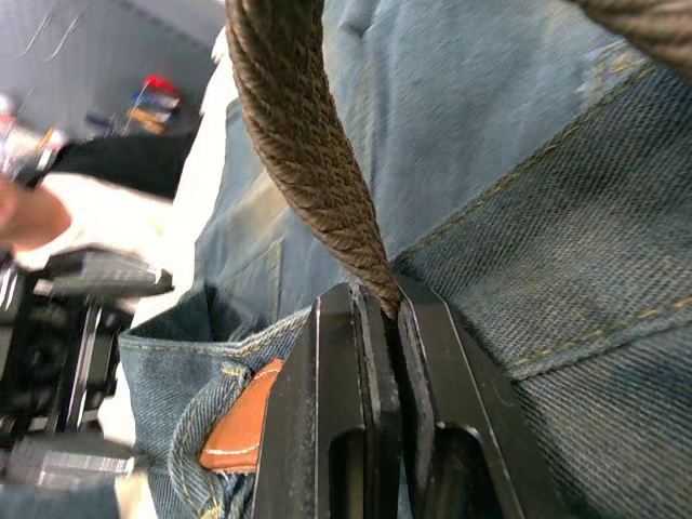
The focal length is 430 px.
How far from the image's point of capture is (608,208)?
2.99 inches

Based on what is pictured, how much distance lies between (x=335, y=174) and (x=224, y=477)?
98 millimetres

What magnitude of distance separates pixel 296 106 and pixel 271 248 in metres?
0.136

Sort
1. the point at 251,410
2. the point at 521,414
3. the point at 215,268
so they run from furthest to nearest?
the point at 215,268 > the point at 251,410 > the point at 521,414

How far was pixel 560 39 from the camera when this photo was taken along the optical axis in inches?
3.81

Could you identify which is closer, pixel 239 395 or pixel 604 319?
pixel 604 319

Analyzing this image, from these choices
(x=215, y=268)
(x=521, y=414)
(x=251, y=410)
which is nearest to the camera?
(x=521, y=414)

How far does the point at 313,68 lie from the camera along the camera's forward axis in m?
0.064

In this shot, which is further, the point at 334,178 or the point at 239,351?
the point at 239,351

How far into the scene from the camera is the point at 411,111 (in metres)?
0.131

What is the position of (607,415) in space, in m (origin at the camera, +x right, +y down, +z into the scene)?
(0.042, 0.026, 0.066)

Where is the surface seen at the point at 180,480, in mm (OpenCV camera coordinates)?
(-52, 73, 131)

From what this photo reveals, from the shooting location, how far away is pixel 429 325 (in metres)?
0.071

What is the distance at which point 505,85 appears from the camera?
10.6 centimetres

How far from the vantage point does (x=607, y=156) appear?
0.076 metres

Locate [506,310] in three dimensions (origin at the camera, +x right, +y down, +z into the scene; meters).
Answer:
(0.033, 0.012, 0.083)

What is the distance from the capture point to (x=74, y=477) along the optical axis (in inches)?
5.69

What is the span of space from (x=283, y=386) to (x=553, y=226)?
60 mm

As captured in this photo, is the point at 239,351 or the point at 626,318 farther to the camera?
the point at 239,351

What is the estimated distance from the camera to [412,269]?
0.345 feet

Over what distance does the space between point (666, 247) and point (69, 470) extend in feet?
0.607

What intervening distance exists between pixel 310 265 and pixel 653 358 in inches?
4.46
